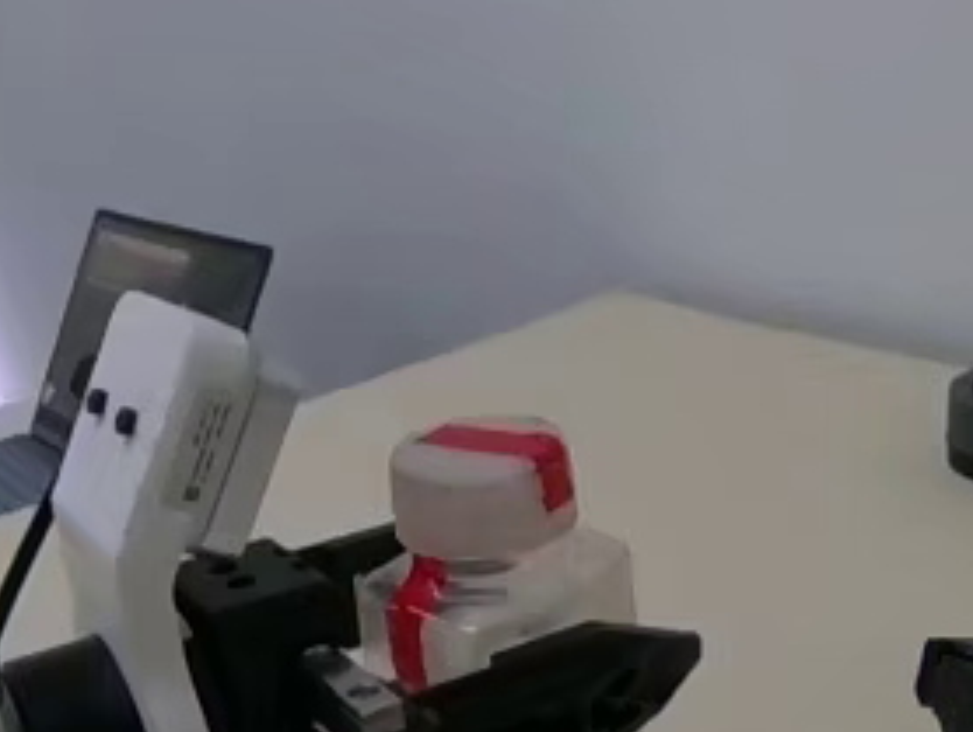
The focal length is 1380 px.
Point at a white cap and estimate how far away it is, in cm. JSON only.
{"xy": [484, 485], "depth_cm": 27.7}
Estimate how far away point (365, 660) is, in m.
0.305
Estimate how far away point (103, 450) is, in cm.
27.7
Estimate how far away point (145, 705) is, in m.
0.270
